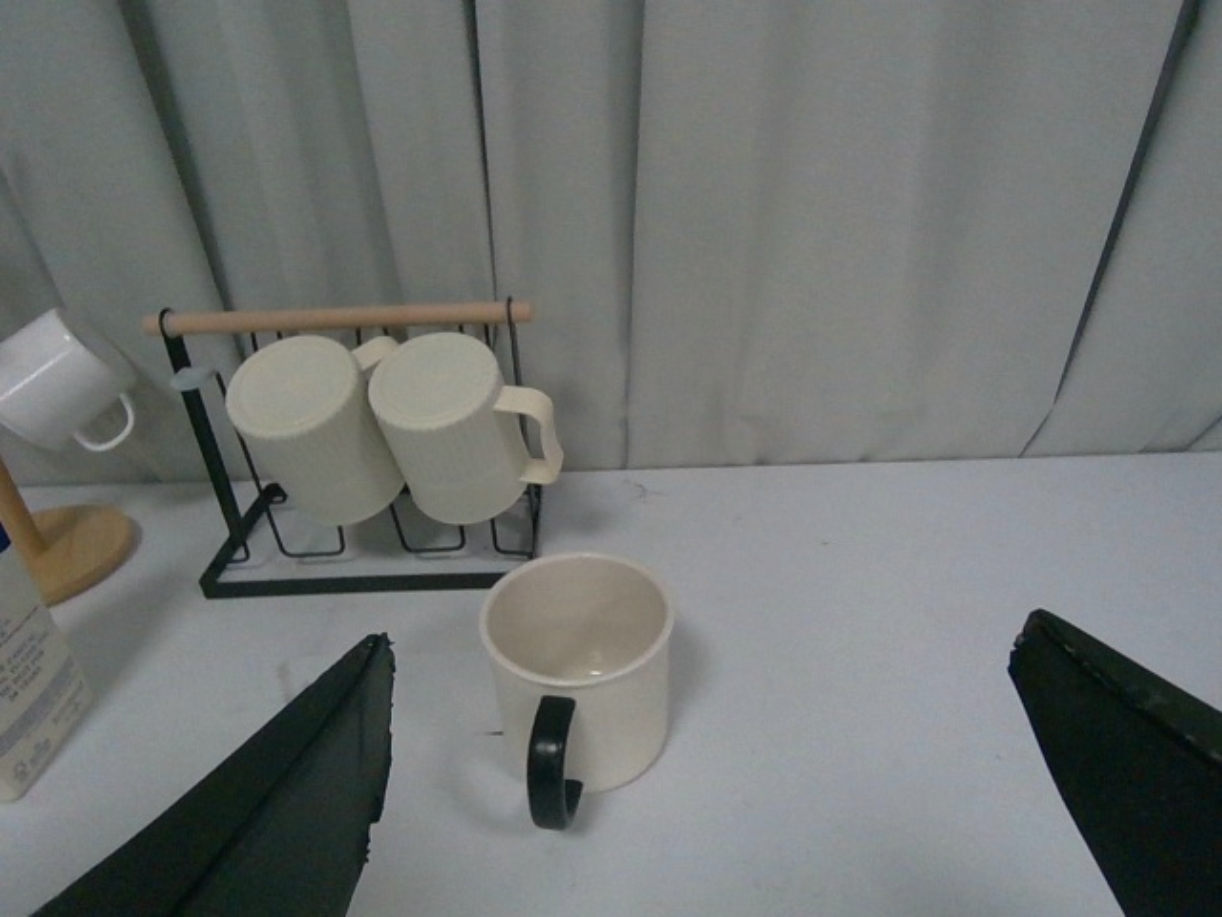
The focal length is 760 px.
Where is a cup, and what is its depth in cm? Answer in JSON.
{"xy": [575, 629], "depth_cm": 42.7}
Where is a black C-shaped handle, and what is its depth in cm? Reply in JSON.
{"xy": [554, 797], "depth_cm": 32.0}
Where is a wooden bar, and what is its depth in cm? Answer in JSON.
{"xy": [430, 314], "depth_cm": 48.1}
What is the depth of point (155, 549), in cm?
56.1
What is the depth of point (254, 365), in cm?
42.6
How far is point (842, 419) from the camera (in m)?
0.609
